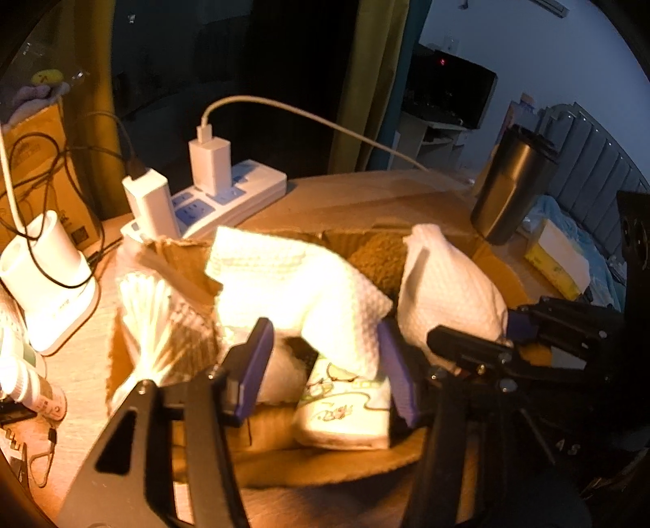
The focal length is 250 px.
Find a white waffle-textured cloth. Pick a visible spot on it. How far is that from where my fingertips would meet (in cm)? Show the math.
Where the fingertips would meet: at (322, 327), depth ≈ 13.1 cm
White waffle-textured cloth: at (312, 295), depth ≈ 12.4 cm
Ahead = object depth − fingertip depth = 12.4 − 13.1 = -0.7 cm
Right of the fingertips ≈ -0.5 cm
Down from the fingertips ≈ -1.8 cm
Distance = √(ahead² + right² + down²) = √((-0.7)² + (-0.5)² + (-1.8)²) = 2.0 cm
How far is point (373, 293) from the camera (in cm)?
12.3
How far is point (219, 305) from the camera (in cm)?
13.2
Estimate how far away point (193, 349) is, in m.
0.11
